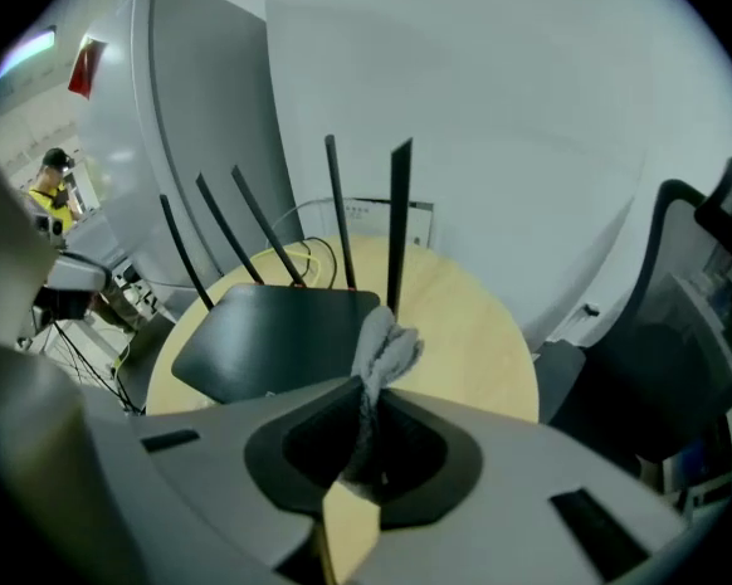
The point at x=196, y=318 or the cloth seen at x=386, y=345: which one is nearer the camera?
the cloth seen at x=386, y=345
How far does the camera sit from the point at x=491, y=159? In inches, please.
11.7 in
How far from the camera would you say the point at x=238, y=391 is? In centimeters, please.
16.1 cm
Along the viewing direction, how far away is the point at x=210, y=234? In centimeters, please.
38.8 cm
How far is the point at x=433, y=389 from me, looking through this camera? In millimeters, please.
196 mm
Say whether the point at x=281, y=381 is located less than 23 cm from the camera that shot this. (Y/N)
Y
